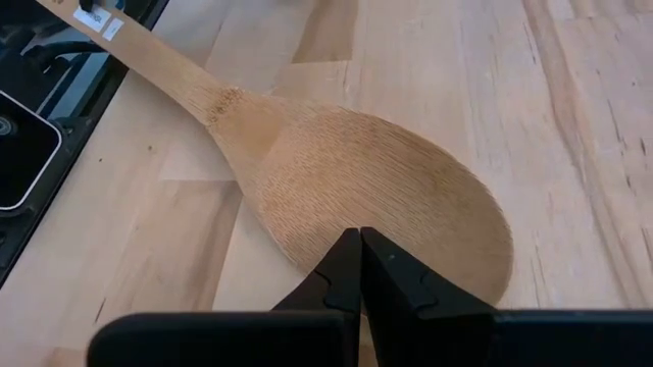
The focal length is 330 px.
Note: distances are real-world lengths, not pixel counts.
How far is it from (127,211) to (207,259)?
31 millimetres

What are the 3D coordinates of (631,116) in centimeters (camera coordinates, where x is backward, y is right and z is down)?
(-9.2, 8.3, -1.9)

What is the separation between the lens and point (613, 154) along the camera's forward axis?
8.7 cm

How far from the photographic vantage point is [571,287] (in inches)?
2.92

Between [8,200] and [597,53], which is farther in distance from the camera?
[597,53]

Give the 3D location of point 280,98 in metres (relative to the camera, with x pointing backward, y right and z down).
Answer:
(-0.100, -0.016, -0.026)

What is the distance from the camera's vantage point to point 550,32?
10.8cm

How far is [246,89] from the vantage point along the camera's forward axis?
114 millimetres

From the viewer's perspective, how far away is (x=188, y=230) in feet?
0.298

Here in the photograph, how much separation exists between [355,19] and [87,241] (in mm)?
115

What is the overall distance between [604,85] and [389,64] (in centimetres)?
6.4

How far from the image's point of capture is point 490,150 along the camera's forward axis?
0.299 ft

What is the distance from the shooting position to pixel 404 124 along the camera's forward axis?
9.9 cm

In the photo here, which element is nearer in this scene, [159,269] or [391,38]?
[159,269]

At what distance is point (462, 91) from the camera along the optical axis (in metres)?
0.101

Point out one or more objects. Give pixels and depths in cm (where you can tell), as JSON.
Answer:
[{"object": "counter", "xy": [571, 122], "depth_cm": 9.2}, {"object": "wooden spoon", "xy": [378, 205]}]

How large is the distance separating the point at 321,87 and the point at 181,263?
0.068 meters
